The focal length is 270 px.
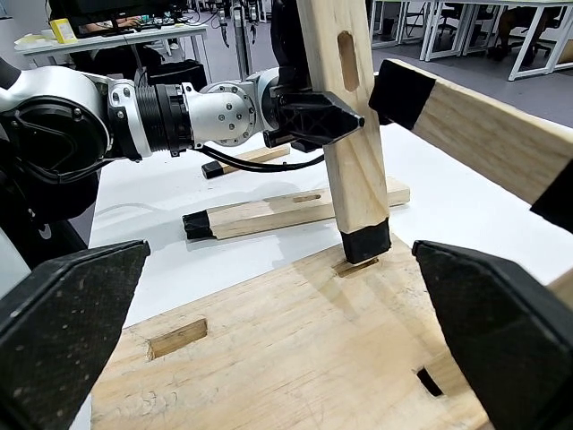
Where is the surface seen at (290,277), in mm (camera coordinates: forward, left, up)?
(213, -6, -35)

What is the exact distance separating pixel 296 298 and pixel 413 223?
162 millimetres

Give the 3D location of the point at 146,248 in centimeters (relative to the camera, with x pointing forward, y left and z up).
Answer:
(9.6, 4.8, -0.6)

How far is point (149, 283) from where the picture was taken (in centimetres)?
24.7

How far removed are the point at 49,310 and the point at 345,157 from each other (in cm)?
17.2

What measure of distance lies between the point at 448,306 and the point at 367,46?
0.16m

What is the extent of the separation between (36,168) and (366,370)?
29.1cm

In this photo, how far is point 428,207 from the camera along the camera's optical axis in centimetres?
29.8

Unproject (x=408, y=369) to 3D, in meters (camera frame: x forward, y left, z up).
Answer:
(0.156, -0.072, -0.078)

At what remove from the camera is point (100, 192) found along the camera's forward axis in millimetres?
376

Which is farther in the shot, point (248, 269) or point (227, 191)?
point (227, 191)

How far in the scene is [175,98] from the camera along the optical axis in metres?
0.25

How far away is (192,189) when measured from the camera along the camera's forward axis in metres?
0.36

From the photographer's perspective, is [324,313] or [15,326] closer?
[15,326]

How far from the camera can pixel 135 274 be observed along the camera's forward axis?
0.09m

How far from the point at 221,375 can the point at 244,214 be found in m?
0.16

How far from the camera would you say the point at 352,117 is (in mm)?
154

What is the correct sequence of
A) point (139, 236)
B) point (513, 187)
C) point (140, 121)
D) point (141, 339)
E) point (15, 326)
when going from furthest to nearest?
1. point (139, 236)
2. point (140, 121)
3. point (141, 339)
4. point (513, 187)
5. point (15, 326)

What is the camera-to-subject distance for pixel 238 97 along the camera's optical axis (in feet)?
0.87

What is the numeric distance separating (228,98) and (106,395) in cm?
25.1

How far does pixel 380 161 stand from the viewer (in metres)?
0.20

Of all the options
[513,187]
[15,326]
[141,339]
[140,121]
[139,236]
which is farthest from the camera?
[139,236]

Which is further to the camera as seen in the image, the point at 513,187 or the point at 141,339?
the point at 141,339
